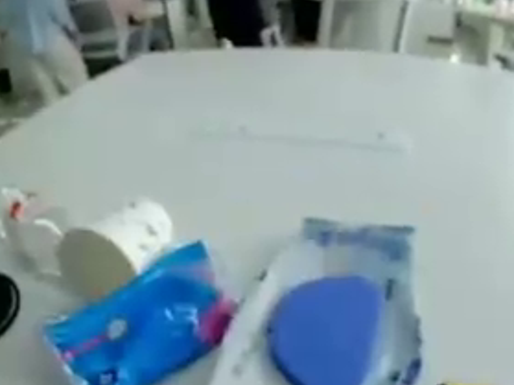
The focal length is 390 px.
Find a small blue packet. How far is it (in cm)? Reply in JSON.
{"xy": [166, 319], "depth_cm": 25.9}
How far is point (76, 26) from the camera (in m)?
2.619
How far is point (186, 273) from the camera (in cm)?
27.3
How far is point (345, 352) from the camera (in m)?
0.226
